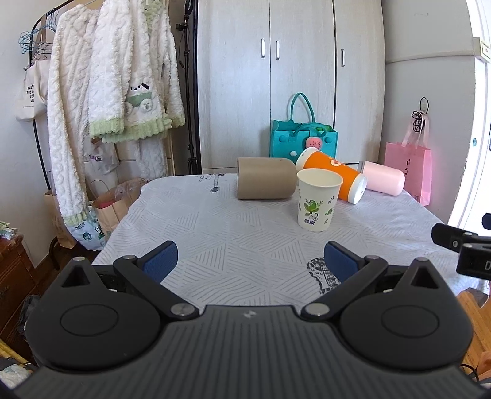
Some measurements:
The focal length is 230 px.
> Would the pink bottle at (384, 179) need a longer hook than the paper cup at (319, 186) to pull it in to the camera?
Yes.
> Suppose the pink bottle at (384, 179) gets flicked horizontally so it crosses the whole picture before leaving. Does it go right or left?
Left.
